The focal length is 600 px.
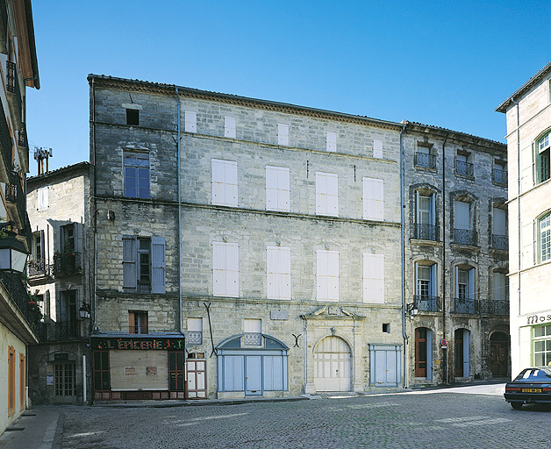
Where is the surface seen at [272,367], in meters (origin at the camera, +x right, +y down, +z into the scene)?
(-0.13, 6.03, 25.39)

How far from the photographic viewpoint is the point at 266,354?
2539 cm

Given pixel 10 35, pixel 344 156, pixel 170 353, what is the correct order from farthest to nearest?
pixel 344 156, pixel 170 353, pixel 10 35

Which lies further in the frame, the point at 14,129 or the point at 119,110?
the point at 119,110

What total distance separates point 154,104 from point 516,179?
14.9m

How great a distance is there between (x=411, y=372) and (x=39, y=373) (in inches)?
650

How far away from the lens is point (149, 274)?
79.8 ft

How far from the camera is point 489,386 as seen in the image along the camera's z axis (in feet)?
81.3

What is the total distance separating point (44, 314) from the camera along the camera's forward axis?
26391mm

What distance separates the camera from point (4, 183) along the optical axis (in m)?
13.4

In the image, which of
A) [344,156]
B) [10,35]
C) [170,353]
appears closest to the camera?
[10,35]

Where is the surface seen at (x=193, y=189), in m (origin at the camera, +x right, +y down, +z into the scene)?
(-3.43, -1.45, 25.28)

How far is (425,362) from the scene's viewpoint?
2886 centimetres

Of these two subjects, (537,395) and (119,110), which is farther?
(119,110)

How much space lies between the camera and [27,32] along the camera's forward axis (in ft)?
55.5

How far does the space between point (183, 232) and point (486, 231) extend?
16.0 m

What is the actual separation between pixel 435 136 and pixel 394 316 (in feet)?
30.5

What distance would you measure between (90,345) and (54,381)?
3.45m

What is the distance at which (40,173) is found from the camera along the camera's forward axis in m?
29.7

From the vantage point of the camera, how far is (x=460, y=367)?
29844 mm

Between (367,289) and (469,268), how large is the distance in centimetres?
642

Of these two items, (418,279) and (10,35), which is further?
(418,279)

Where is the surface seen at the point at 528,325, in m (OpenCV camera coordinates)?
(9.23, 3.70, 22.03)
